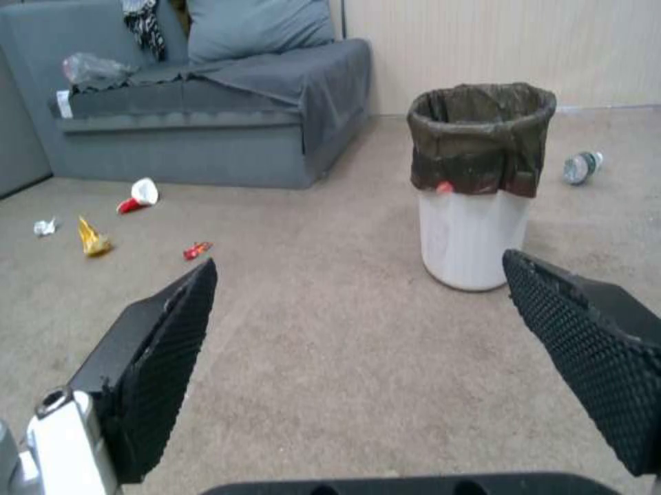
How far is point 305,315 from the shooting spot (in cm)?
69.3

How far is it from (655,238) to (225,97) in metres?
1.228

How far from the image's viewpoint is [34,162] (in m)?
1.631

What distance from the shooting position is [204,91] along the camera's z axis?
1195 millimetres

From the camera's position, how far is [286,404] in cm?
53.8

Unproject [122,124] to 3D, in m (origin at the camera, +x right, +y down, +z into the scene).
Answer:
(-0.887, -0.409, 1.425)

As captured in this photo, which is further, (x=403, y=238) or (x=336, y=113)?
(x=336, y=113)

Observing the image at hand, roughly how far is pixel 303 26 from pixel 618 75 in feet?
4.502

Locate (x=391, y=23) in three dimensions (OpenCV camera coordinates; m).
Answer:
(0.309, -0.850, 1.648)

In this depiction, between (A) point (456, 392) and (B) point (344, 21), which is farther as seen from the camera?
(B) point (344, 21)

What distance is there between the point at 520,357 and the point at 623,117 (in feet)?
4.371

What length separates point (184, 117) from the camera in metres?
1.280

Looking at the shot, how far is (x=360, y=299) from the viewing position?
0.709m

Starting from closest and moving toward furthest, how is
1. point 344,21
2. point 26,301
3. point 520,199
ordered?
point 520,199 → point 26,301 → point 344,21

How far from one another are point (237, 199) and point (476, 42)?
1226mm

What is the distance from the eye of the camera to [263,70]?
1128 mm

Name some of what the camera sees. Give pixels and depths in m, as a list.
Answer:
- trash bin (474, 185): 0.583 m

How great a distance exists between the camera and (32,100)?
156.3cm
